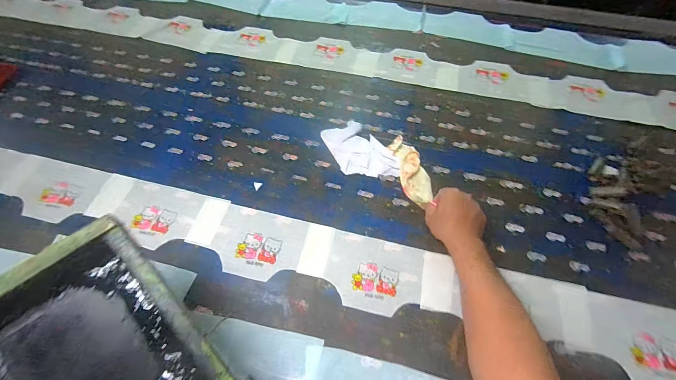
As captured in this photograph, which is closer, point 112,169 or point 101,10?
point 112,169

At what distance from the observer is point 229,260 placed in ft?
1.88

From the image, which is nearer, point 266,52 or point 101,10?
point 266,52

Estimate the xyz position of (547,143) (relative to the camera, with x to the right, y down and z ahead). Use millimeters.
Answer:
(493, -109, 705)

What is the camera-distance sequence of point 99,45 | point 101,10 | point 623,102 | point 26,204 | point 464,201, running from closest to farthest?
point 464,201, point 26,204, point 623,102, point 99,45, point 101,10

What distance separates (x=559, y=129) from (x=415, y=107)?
34.7 centimetres

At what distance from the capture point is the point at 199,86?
0.82 metres

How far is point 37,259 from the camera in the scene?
1.107 feet

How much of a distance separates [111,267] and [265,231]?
0.872 feet

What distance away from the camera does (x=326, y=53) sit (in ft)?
2.87

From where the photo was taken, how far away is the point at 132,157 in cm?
70.9

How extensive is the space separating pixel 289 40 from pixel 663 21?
1.72 meters

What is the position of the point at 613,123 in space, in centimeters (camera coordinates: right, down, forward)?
(67.7, -16.5, 73.8)

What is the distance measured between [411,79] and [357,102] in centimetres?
16.2

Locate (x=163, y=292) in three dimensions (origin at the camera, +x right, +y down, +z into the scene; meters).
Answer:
(-0.211, 0.123, 0.362)

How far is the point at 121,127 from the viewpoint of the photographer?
75.1 centimetres

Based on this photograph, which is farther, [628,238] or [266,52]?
[266,52]

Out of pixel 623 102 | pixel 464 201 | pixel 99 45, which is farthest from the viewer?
pixel 99 45

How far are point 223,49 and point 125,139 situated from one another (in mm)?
386

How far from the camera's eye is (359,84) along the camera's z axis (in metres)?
0.81

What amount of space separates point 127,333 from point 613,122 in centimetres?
106.7

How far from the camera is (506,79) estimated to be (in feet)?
2.65

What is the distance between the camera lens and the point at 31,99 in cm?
81.1
